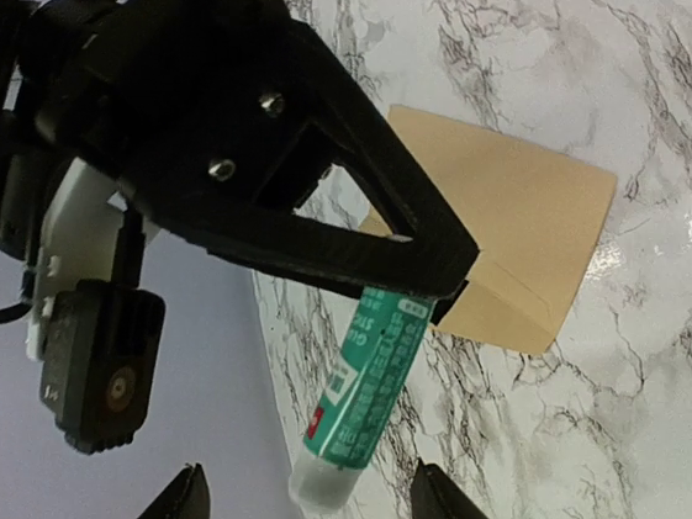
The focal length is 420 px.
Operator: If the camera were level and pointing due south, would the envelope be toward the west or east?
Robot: West.
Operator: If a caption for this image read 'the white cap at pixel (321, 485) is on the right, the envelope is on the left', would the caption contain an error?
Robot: Yes.
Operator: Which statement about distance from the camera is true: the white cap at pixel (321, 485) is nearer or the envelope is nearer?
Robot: The white cap is nearer.
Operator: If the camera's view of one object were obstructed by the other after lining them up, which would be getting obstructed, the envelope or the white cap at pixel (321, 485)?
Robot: The envelope.
